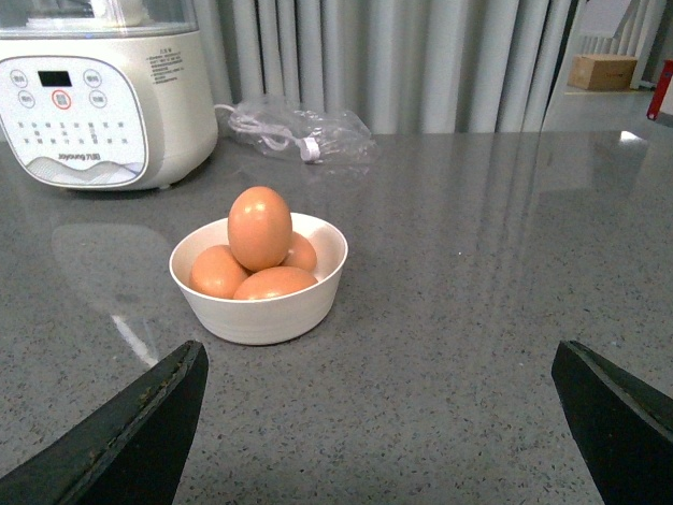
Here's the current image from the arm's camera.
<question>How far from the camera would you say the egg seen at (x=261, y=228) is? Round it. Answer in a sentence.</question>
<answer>The depth of the egg seen at (x=261, y=228) is 27 centimeters.</answer>
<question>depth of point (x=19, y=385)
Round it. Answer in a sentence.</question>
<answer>From the lens, point (x=19, y=385) is about 25 centimeters away.</answer>
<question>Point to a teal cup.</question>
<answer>There isn't a teal cup in this view.</answer>
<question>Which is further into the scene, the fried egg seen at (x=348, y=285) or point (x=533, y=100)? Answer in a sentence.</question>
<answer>This photo doesn't show any fried egg.</answer>
